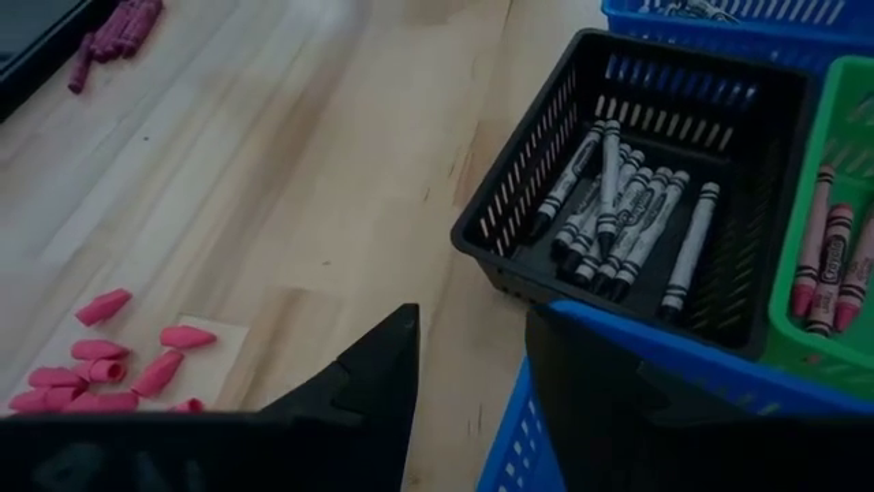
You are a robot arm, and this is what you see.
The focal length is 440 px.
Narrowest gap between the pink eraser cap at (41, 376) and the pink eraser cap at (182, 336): 3.9 cm
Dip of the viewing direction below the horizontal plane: 57°
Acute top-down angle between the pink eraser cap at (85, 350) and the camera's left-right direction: 0°
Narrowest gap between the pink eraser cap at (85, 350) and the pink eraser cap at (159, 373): 2.1 cm
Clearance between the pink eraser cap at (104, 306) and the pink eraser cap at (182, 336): 4.1 cm
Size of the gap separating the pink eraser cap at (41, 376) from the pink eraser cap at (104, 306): 2.3 cm
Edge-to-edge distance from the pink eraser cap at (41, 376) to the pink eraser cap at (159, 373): 2.8 cm
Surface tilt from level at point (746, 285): 83°
